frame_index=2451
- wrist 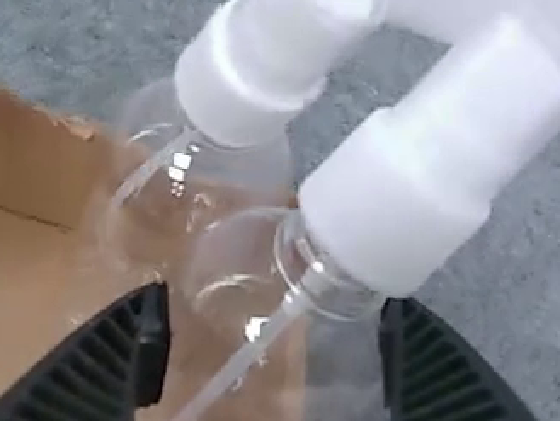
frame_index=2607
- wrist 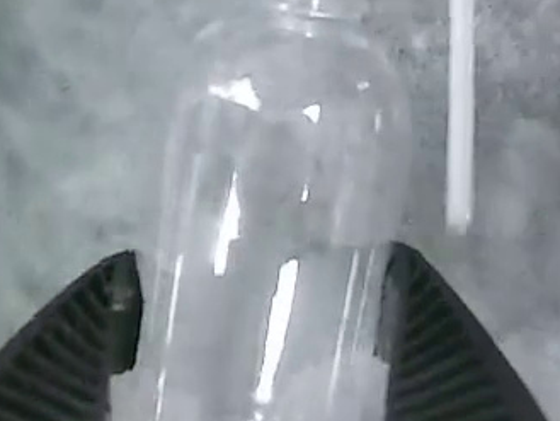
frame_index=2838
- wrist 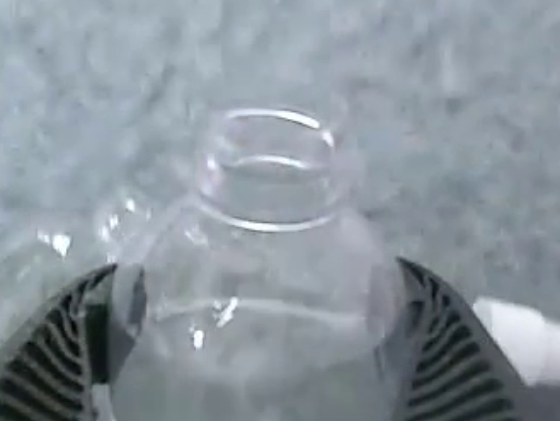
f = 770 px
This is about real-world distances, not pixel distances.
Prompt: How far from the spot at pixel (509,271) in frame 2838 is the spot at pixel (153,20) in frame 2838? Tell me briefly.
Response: Roughly 0.158 m in a straight line.

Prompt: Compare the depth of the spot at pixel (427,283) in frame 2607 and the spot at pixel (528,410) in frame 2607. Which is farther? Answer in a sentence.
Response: The more distant is the spot at pixel (427,283) in frame 2607.

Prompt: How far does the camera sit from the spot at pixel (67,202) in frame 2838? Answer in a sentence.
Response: I'd estimate 0.254 m.

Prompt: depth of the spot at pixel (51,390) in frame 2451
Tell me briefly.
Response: Close to 0.102 m.

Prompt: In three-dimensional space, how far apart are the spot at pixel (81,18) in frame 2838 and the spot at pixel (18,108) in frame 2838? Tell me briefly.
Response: Close to 0.044 m.

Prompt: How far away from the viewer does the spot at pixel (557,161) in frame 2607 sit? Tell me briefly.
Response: 0.158 m from the camera.

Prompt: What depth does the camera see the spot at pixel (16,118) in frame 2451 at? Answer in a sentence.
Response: It's roughly 0.249 m from the lens.

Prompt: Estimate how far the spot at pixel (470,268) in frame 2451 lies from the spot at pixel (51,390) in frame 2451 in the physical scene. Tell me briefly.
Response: approx 0.273 m

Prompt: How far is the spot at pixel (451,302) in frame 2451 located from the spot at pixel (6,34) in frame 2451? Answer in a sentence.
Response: I get 0.226 m.

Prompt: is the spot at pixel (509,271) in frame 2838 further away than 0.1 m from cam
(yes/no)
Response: Yes.

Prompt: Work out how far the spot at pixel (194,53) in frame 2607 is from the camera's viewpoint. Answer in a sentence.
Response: It's about 0.156 m away.

